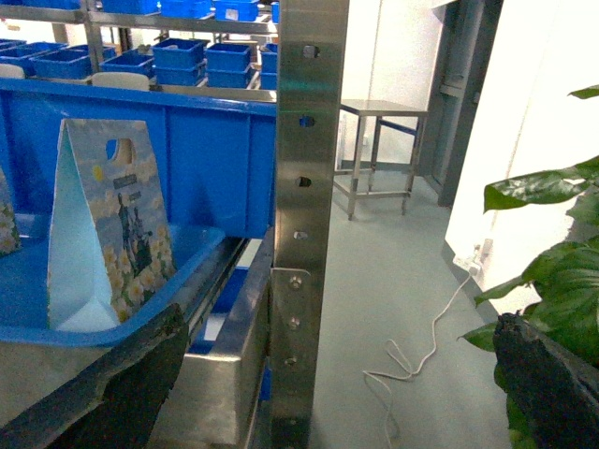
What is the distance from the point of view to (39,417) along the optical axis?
0.063m

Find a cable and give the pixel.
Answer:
(433,345)

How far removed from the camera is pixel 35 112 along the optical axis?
441 mm

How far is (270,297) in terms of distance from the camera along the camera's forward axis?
35.6 centimetres

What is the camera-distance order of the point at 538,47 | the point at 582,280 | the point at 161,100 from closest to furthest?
the point at 161,100 → the point at 582,280 → the point at 538,47

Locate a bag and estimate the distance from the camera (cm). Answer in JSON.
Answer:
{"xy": [107, 225], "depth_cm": 26.2}

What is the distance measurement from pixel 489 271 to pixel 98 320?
62.09 inches

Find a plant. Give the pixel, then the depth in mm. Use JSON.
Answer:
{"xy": [552, 270], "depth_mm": 805}

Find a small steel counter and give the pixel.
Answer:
(383, 110)

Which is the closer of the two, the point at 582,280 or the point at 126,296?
the point at 126,296

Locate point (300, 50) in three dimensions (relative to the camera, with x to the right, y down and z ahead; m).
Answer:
(-0.004, -0.129, 0.264)

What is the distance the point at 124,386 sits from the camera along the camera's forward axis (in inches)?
2.79

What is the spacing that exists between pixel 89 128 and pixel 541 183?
2.791ft

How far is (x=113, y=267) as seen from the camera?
266 mm

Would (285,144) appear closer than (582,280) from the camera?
Yes

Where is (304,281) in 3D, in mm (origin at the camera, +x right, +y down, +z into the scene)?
(-2, 45, 346)

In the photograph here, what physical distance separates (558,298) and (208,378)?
2.512ft

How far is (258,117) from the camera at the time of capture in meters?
0.440

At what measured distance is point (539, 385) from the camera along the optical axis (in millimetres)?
82

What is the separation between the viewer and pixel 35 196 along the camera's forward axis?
47.5cm

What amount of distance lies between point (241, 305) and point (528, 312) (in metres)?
0.863
